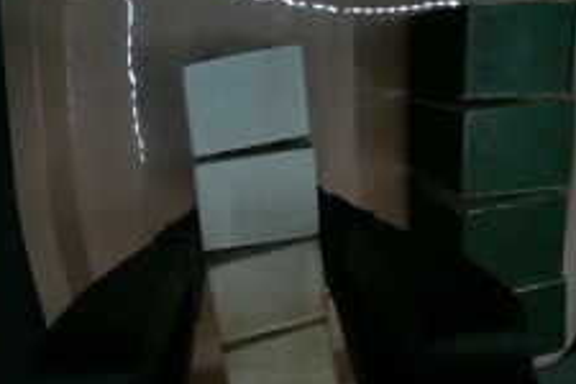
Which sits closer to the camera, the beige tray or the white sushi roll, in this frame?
the white sushi roll
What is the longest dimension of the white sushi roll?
34 mm
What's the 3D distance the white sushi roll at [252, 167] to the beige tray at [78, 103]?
75 mm
